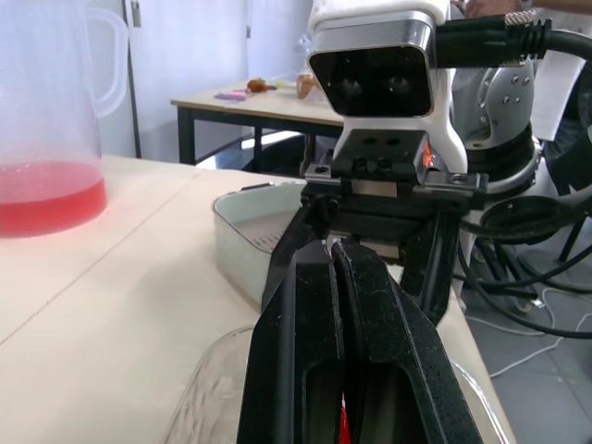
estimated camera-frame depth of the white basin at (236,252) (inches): 13.6
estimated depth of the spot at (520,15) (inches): 4.3
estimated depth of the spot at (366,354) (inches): 2.2
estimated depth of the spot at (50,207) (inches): 17.2
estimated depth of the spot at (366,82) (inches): 5.2
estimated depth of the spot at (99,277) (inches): 14.8
